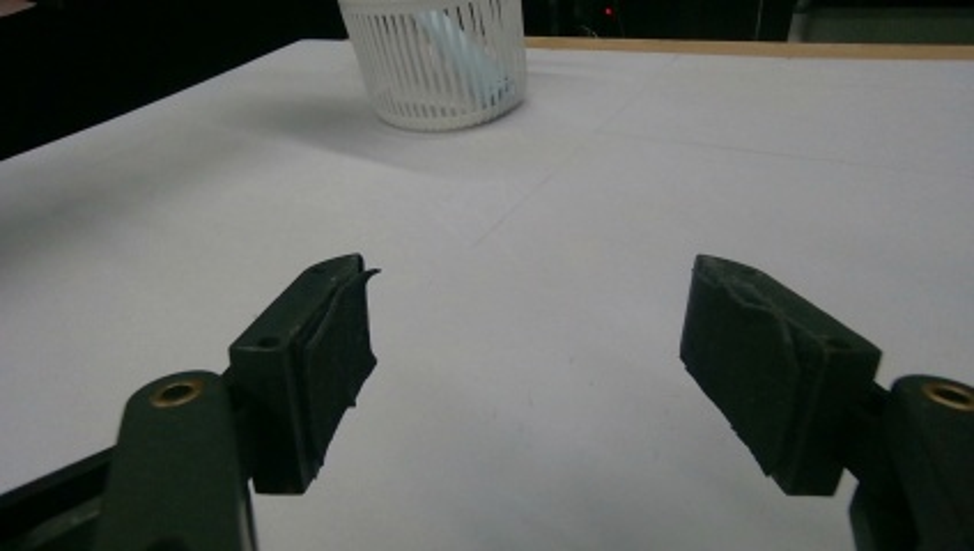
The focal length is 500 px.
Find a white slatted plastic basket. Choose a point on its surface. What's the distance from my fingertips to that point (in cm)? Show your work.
Where the fingertips would meet: pixel (525, 313), depth ≈ 11.2 cm
White slatted plastic basket: pixel (437, 47), depth ≈ 31.1 cm
Forward = object depth - fingertip depth = 31.1 - 11.2 = 19.9 cm
Right of the fingertips ≈ -3.9 cm
Down from the fingertips ≈ -15.2 cm
Straight-line distance = √(forward² + right² + down²) = √(19.9² + (-3.9)² + (-15.2)²) = 25.3 cm
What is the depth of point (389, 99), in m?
0.358
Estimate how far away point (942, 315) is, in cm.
16.6
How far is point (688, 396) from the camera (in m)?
0.163
